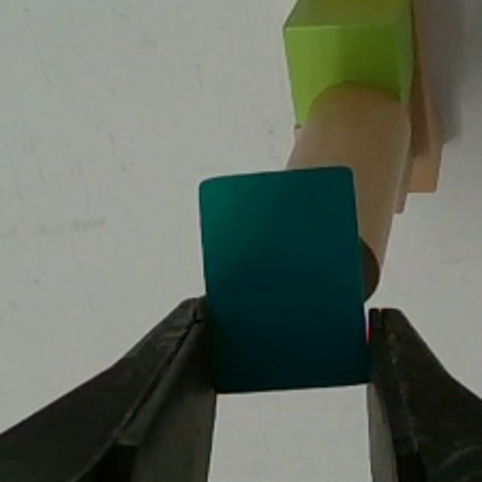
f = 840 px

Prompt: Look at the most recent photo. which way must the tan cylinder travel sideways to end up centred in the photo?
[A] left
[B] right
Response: A

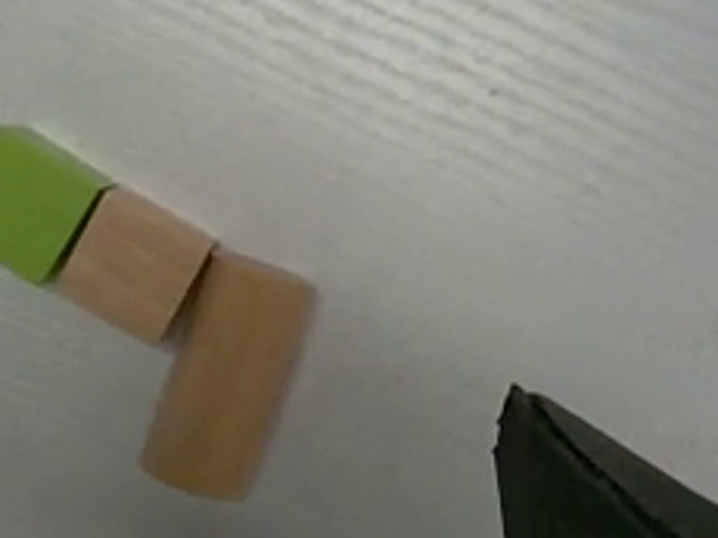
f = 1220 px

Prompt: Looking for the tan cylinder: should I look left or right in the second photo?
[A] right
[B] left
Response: B

